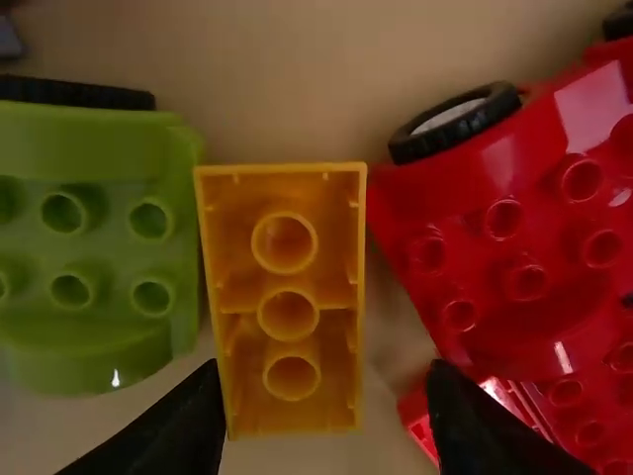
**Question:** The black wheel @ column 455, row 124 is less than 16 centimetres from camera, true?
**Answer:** yes

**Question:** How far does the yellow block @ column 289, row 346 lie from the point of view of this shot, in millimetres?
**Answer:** approximately 89 millimetres

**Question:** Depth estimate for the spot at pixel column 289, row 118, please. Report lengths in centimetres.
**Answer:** approximately 9.1 centimetres

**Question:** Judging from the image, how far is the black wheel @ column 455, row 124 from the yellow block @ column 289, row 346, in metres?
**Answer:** approximately 0.059 metres

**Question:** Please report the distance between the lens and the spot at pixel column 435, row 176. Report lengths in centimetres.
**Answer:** approximately 7.4 centimetres

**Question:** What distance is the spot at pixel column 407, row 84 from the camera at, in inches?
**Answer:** approximately 3.5 inches

